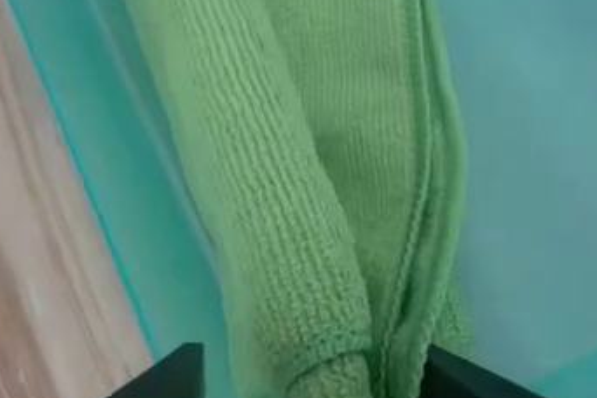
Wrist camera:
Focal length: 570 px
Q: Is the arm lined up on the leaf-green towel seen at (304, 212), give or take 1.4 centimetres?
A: no
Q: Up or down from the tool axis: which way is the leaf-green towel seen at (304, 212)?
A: up
